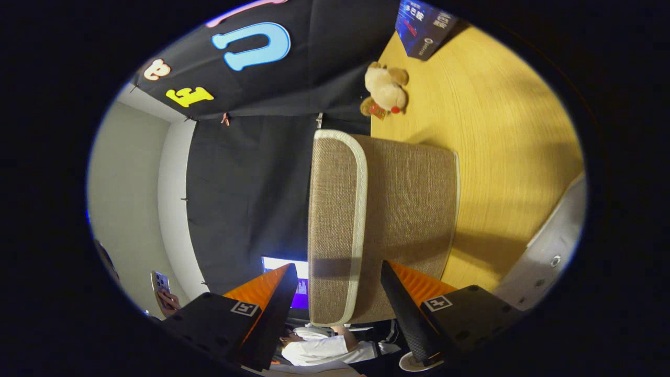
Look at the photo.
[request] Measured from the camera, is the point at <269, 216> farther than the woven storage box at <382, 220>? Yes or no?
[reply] yes
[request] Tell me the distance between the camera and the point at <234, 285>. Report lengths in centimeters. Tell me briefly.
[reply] It's 108.6 cm away.
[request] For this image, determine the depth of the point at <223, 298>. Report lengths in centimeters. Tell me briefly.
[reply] I'd estimate 6.2 cm.
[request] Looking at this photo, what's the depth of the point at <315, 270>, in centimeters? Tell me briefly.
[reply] Close to 14.3 cm.
